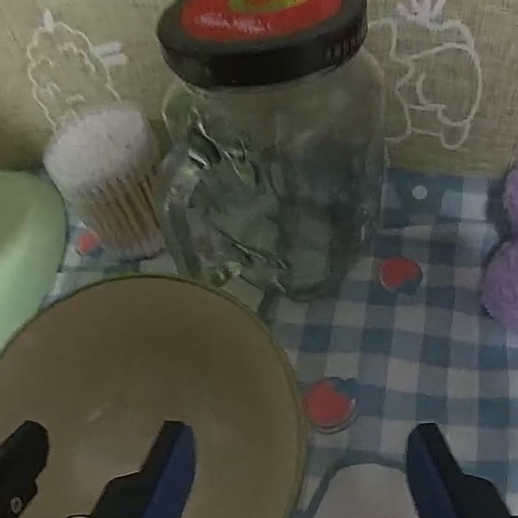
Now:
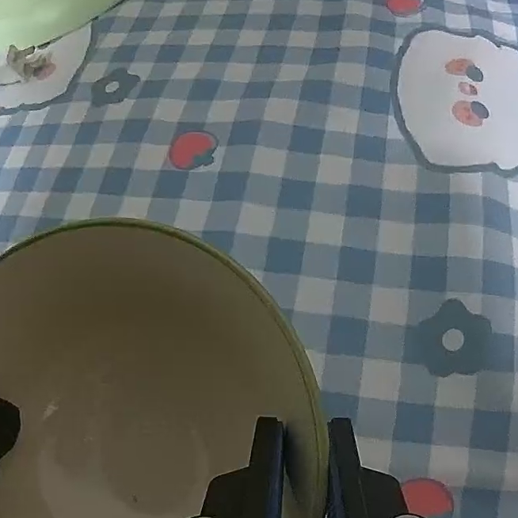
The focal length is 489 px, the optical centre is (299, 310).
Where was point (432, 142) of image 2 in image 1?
out of view
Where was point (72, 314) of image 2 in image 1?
out of view
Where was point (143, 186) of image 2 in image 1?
out of view
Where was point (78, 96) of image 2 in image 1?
out of view
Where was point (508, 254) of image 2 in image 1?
out of view
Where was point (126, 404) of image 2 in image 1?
out of view
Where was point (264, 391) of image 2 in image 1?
out of view
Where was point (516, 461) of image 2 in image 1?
out of view
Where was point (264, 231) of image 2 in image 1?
out of view
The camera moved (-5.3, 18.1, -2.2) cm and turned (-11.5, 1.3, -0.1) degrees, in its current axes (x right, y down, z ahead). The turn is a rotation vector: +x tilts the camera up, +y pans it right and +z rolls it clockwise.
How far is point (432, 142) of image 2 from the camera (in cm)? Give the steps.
Match in image 1: out of view, so can't triangulate
Depth by eye ≈ 20.9 cm
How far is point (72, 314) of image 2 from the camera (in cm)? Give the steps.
Match in image 1: out of view, so can't triangulate
Depth by eye ≈ 14.1 cm
